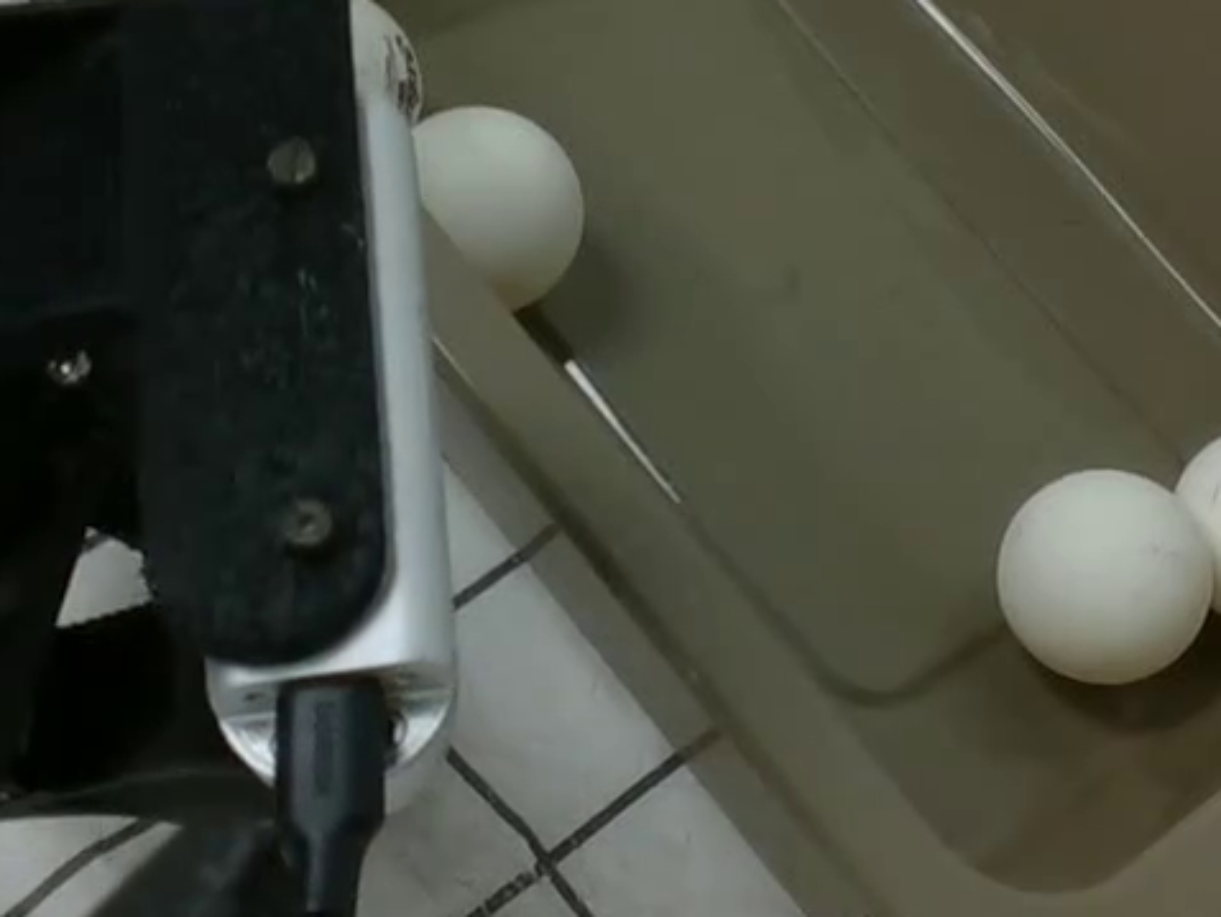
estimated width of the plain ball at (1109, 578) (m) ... 0.038
